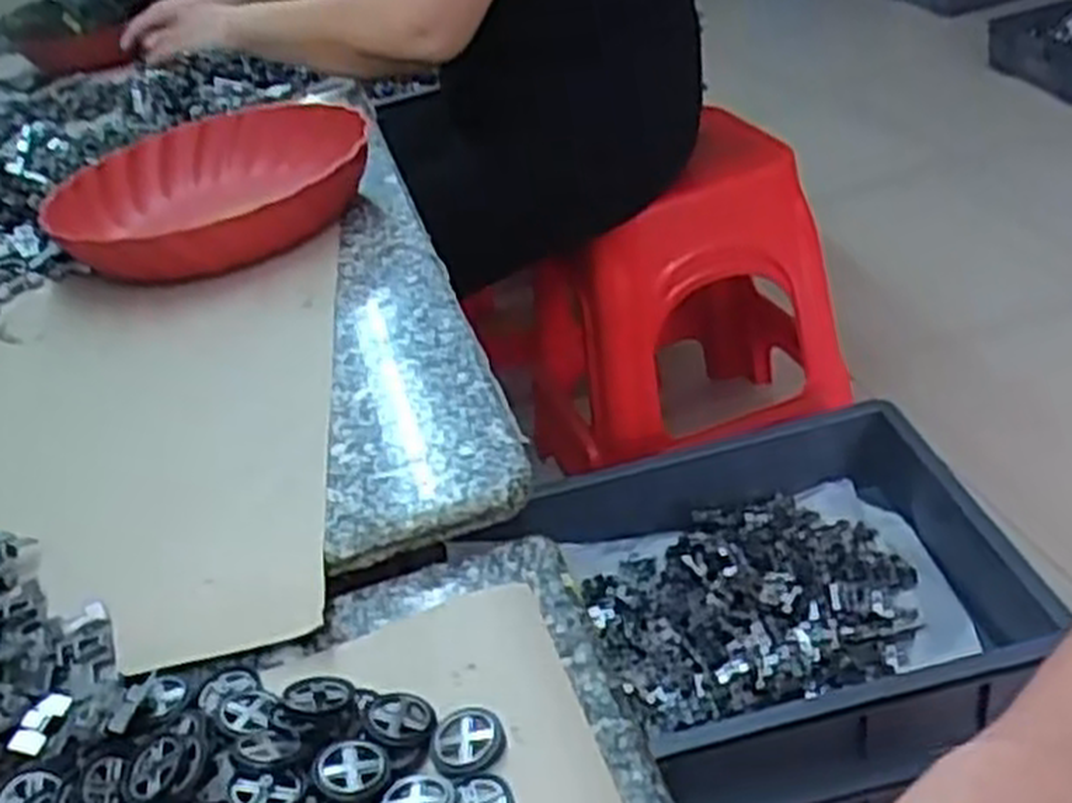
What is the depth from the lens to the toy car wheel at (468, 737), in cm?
39.6
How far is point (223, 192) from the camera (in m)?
0.777
